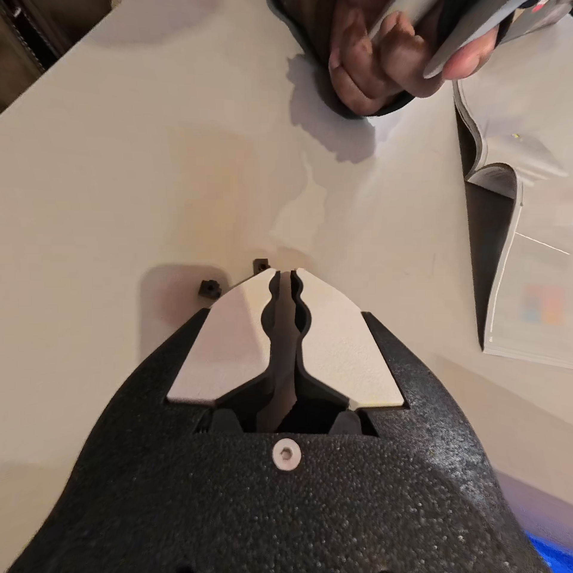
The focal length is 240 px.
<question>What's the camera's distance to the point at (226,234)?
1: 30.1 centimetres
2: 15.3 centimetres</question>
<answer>2</answer>
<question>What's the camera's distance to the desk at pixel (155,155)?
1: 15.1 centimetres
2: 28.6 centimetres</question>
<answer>1</answer>
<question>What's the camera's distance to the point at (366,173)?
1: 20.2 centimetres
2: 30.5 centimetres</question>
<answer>1</answer>
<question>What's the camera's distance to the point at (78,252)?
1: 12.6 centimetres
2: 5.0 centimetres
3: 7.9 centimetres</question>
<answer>1</answer>
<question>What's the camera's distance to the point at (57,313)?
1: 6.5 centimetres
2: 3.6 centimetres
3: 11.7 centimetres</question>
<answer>3</answer>
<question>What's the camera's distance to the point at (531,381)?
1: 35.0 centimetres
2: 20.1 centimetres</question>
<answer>2</answer>
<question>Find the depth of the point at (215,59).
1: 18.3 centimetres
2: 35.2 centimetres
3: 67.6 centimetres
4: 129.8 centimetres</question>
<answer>1</answer>
